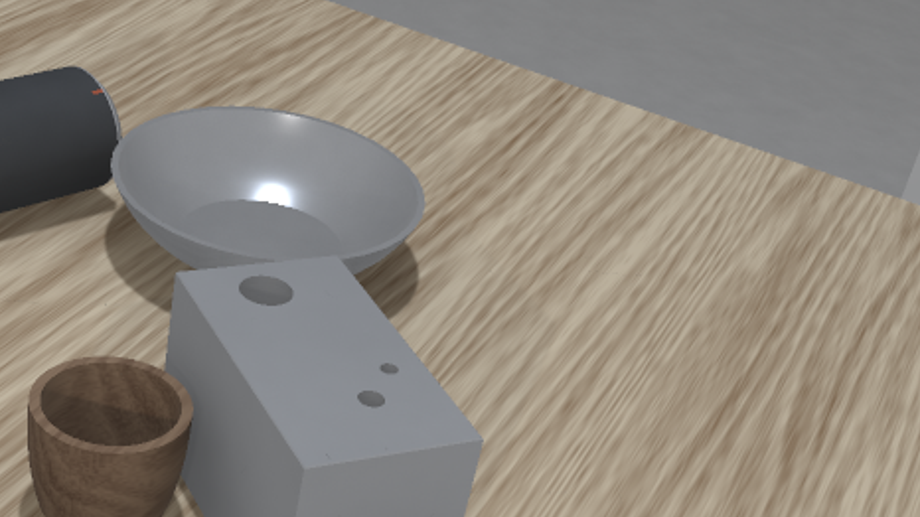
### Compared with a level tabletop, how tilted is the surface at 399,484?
90 deg

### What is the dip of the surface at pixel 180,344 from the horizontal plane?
90 deg

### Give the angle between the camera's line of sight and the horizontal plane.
29 deg

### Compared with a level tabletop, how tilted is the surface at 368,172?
56 deg

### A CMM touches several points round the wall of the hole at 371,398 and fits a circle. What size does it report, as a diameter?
0.01 meters

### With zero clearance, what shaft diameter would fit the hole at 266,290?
0.02 meters

